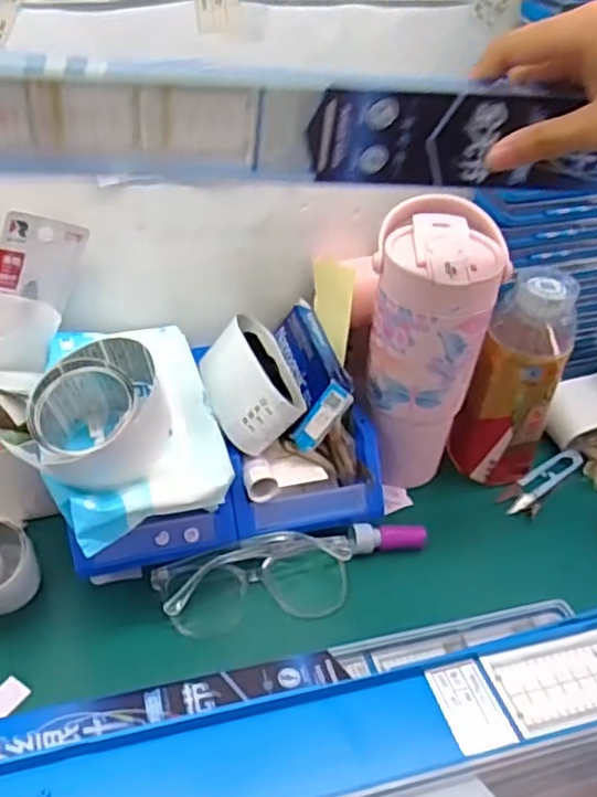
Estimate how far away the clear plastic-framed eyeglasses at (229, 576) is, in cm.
52.1
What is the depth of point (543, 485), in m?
0.601
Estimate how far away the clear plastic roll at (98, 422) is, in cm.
45.6
